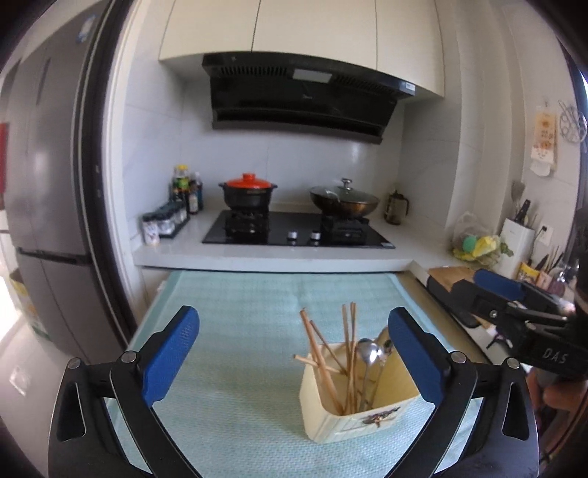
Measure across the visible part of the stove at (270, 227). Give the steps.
Physical size ≈ 72.8 cm
Edges: (211, 226), (376, 231)
Size in the image = √((376 - 211)² + (231 - 226)²) = 165 px
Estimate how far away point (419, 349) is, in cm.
7.3
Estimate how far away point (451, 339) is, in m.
0.46
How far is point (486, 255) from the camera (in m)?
0.68
